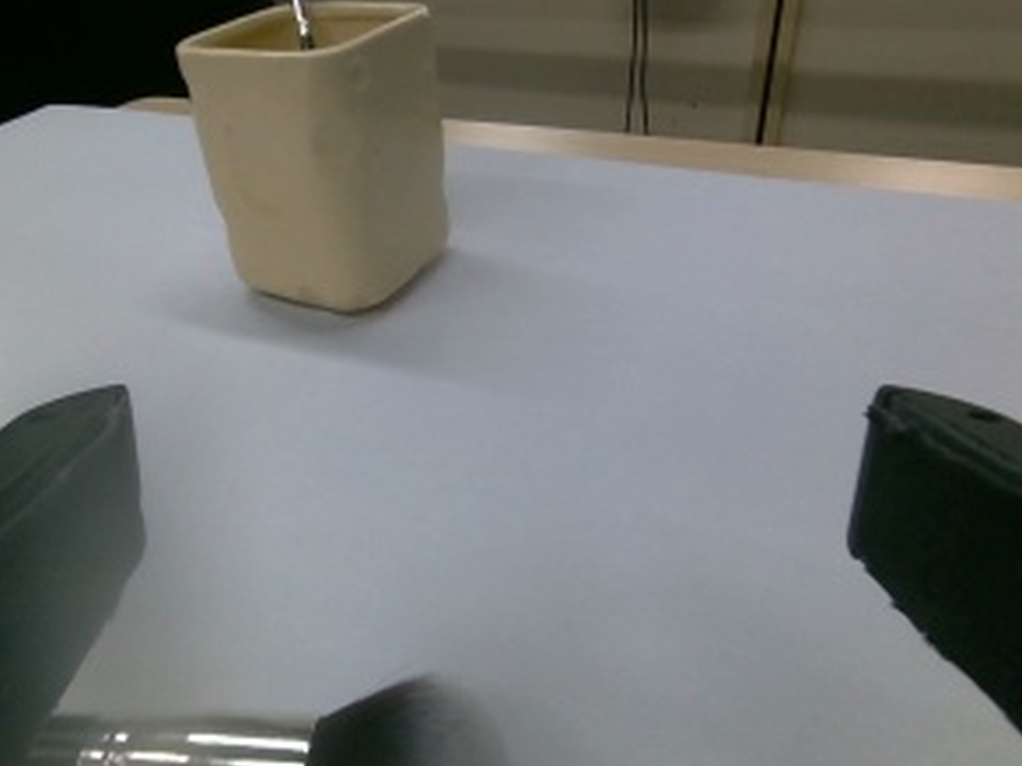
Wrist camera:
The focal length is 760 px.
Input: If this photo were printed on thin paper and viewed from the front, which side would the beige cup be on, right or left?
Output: left
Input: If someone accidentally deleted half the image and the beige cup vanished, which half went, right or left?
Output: left
